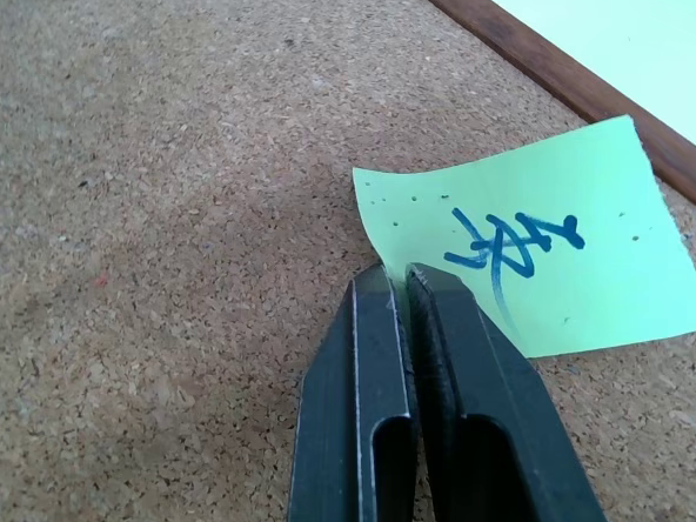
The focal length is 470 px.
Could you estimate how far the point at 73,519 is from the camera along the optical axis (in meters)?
0.078

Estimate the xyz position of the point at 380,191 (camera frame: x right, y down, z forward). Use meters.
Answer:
(0.008, -0.018, 0.120)

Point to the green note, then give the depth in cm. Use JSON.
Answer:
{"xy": [535, 245], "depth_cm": 10.8}

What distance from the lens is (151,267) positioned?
0.104m

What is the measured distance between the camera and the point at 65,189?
11.2 centimetres

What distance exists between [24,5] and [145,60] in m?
0.050

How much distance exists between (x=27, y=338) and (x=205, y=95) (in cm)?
8.0

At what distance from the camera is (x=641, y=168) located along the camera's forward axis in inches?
4.45

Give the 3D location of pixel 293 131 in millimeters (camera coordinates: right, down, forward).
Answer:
(-15, -36, 129)

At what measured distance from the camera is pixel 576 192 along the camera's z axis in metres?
0.112

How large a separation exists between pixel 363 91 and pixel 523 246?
0.225 ft

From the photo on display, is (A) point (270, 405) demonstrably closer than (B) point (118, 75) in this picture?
Yes

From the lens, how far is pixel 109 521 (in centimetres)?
7.8

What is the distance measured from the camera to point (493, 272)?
0.348 feet

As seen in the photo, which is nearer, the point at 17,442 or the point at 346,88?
the point at 17,442

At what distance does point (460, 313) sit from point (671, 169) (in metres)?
0.102

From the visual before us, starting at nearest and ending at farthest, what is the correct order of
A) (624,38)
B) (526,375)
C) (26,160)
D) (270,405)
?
(526,375) < (270,405) < (26,160) < (624,38)

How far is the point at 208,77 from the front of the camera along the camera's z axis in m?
0.137
